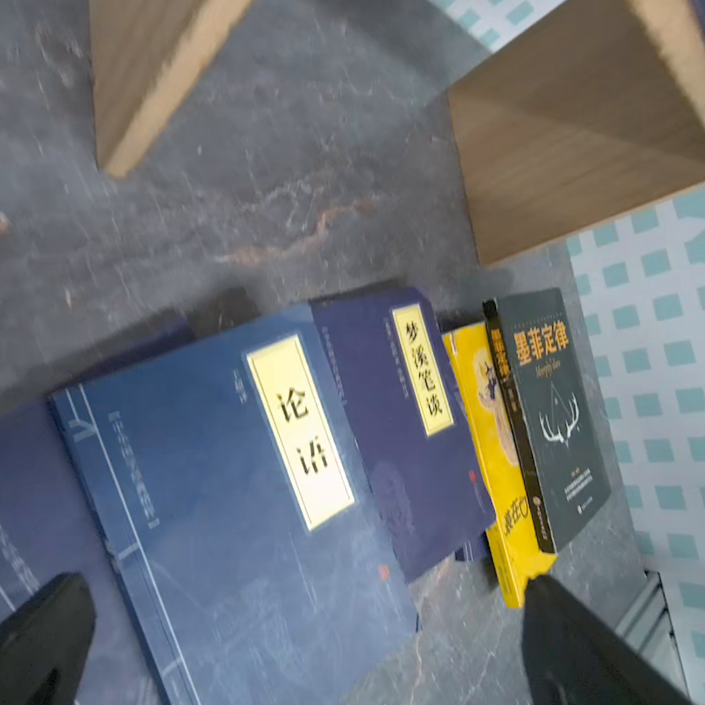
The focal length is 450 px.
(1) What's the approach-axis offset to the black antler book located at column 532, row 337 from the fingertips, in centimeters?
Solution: 32.0 centimeters
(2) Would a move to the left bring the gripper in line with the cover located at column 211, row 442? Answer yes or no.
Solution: yes
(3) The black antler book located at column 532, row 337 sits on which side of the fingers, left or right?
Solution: right
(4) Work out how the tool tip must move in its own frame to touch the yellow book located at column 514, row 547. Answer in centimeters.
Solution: right: 17.4 centimeters, down: 21.5 centimeters and forward: 19.7 centimeters
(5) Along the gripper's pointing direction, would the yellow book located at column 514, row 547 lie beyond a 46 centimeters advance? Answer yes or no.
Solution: no
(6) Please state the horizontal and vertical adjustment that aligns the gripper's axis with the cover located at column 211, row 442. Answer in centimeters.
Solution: left: 4.2 centimeters and down: 4.9 centimeters
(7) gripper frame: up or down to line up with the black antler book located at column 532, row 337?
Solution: down
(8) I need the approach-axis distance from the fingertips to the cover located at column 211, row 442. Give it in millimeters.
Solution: 113 millimeters
